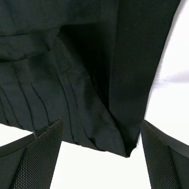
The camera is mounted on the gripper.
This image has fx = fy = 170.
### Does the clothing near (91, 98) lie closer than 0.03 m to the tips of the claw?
no

